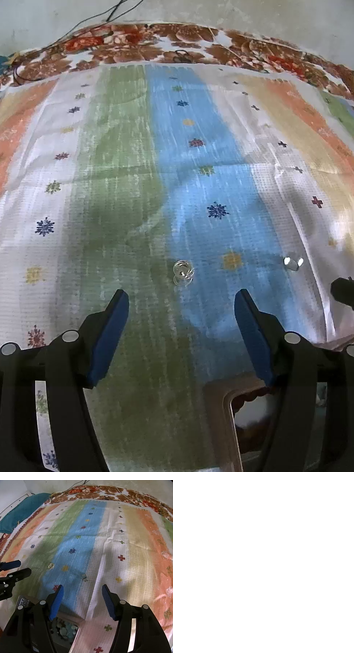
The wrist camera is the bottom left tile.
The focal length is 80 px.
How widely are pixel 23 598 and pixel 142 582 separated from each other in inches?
11.20

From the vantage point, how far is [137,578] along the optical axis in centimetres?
17.5

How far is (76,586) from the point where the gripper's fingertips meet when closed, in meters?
0.06

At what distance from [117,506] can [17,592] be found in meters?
0.63

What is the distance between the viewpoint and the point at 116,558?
0.671 feet

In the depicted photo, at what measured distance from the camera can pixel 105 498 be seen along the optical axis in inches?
17.11

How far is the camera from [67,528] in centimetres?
29.9

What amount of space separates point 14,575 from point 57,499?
0.79 metres

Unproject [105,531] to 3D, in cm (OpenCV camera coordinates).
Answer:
(6.5, -12.2, 25.9)

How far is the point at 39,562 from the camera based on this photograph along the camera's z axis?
23.7 centimetres

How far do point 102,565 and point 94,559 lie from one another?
0.03 meters

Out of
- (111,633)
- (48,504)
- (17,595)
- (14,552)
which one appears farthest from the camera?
(48,504)

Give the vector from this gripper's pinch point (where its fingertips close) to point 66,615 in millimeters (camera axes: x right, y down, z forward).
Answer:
(-36, 61, 10)

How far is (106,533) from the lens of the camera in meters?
0.25

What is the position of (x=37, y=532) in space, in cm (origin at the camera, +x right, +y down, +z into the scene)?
(-23.7, -17.1, 32.6)

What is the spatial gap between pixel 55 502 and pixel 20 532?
42.1 cm

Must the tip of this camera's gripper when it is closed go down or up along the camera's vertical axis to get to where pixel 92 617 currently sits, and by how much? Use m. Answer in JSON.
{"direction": "down", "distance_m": 0.073}

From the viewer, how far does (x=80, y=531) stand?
276 mm

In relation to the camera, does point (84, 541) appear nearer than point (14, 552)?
Yes

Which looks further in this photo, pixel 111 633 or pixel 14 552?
pixel 14 552

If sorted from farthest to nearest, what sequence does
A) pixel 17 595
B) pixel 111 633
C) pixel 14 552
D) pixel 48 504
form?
pixel 48 504, pixel 14 552, pixel 17 595, pixel 111 633

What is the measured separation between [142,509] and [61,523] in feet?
1.72

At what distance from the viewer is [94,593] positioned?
17.5cm

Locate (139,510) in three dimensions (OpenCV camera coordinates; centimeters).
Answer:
(33.7, -35.8, 34.4)

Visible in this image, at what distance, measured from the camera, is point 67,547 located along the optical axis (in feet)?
0.82

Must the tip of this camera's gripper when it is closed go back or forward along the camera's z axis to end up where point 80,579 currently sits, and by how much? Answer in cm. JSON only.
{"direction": "forward", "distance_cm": 6.6}

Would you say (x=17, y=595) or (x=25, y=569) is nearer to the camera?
(x=25, y=569)
